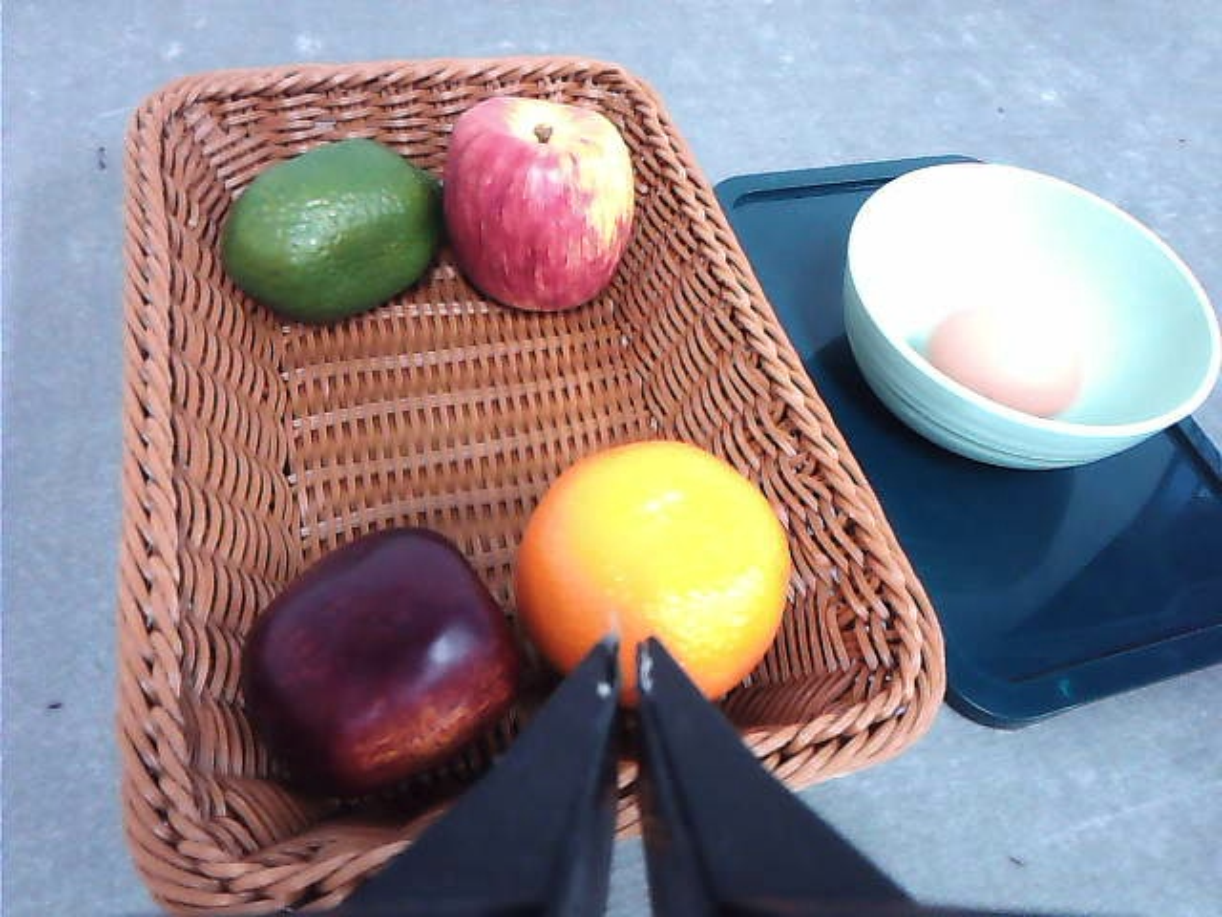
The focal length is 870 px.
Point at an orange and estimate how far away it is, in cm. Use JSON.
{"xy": [652, 539], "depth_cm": 22.6}
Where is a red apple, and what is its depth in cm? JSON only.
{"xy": [537, 170], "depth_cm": 29.4}
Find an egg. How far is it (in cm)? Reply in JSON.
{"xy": [1016, 354], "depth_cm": 37.1}
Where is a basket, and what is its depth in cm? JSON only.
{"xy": [281, 440], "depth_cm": 29.6}
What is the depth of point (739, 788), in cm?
8.6
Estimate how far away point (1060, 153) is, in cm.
48.4
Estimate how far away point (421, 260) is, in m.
0.326
